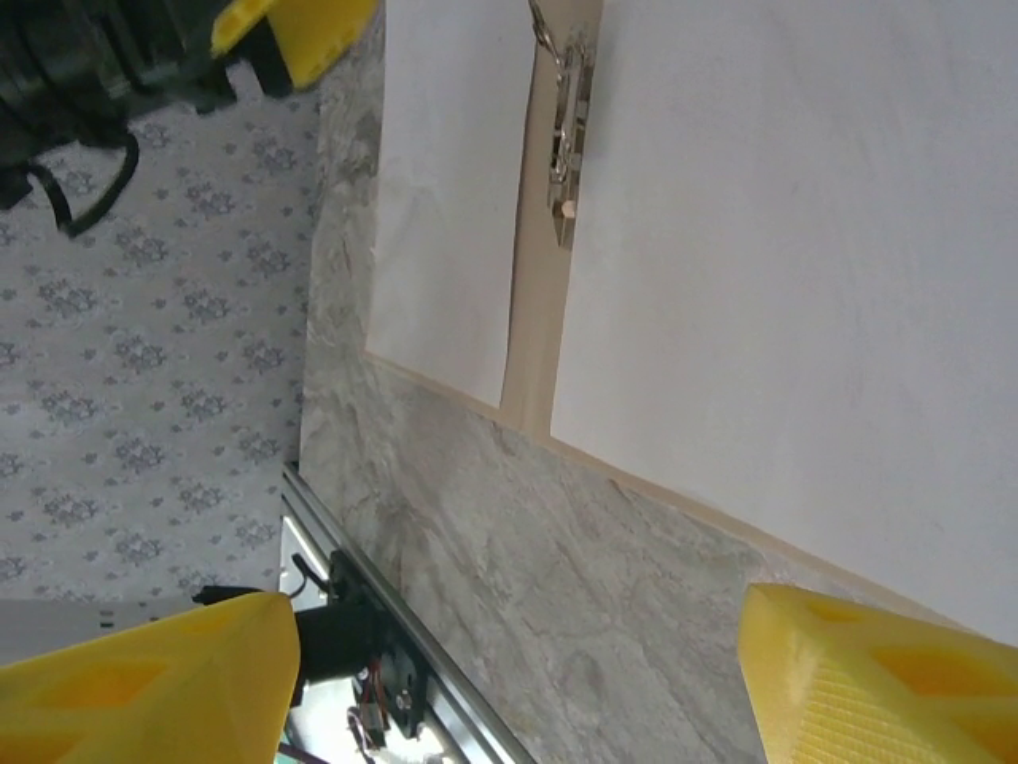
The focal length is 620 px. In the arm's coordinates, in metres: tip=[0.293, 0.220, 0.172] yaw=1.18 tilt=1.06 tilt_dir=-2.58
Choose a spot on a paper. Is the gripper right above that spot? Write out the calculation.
Paper: pixel (457, 56)
Going straight down, the gripper lands at: (954, 520)
Error right in the image ~ -0.262 m
Error up in the image ~ 0.280 m
Image right, in the arm's axes = (cos(yaw), sin(yaw)) = (cos(1.18), sin(1.18)) = (0.381, 0.925)
Image up, in the arm's axes = (-sin(yaw), cos(yaw)) = (-0.925, 0.381)
Move = error right * image right + error up * image up = -0.262 * (0.381, 0.925) + 0.280 * (-0.925, 0.381) = (-0.359, -0.136) m
Goal = tip + move = (0.293, 0.220) + (-0.359, -0.136) = (-0.066, 0.084) m
Length of the move = sqrt((-0.359)**2 + (-0.136)**2) = 0.384 m
Lined up (within 0.02 m)? 0.384 >= 0.02, so no
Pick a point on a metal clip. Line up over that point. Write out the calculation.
Metal clip: pixel (575, 59)
Going straight down, the gripper lands at: (954, 520)
Error right in the image ~ -0.143 m
Error up in the image ~ 0.213 m
Image right, in the arm's axes = (cos(yaw), sin(yaw)) = (cos(1.18), sin(1.18)) = (0.381, 0.925)
Image up, in the arm's axes = (-sin(yaw), cos(yaw)) = (-0.925, 0.381)
Move = error right * image right + error up * image up = -0.143 * (0.381, 0.925) + 0.213 * (-0.925, 0.381) = (-0.252, -0.051) m
Goal = tip + move = (0.293, 0.220) + (-0.252, -0.051) = (0.041, 0.169) m
Length of the move = sqrt((-0.252)**2 + (-0.051)**2) = 0.257 m
Lined up to begin with (within 0.02 m)? 0.257 >= 0.02, so no
